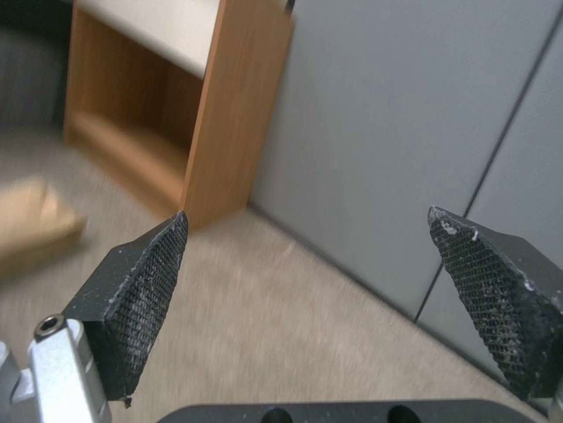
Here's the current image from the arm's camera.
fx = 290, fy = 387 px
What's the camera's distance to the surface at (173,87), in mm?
About 890 mm.
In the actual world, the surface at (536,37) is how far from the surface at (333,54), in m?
About 0.400 m.
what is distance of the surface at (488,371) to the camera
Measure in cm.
About 67.2 cm.
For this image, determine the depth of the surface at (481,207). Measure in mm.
About 631 mm.
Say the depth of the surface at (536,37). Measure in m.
About 0.553 m.
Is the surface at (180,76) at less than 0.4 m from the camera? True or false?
False.
